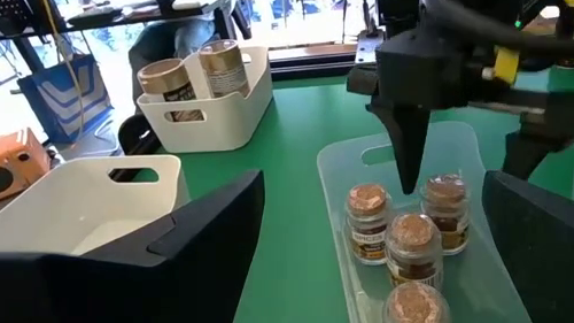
How much reach is still needed along the approach axis to get level with the tan-lidded jar at (367, 200)?
Options: 1106 mm | 154 mm | 573 mm | 297 mm
-> 154 mm
How much reach is still needed along the approach axis to get level with the white bin at (79, 209)?
Options: 225 mm | 130 mm
-> 225 mm
How much reach is still needed along the approach axis to get level with the translucent tray at (480, 292)?
Options: 268 mm | 183 mm | 124 mm | 85 mm
-> 124 mm
From the hand camera, give the translucent tray at (480, 292)'s vertical offset from the gripper centerline.
Options: up 163 mm | down 163 mm
-> down 163 mm
Exercise: find the lateral displacement from the fingertips to the white bin at (79, 209).
Options: left 266 mm | right 266 mm
-> left 266 mm
From the wrist camera view, is the translucent tray at (480, 292) on the gripper's left side?
Options: Yes | No
-> No
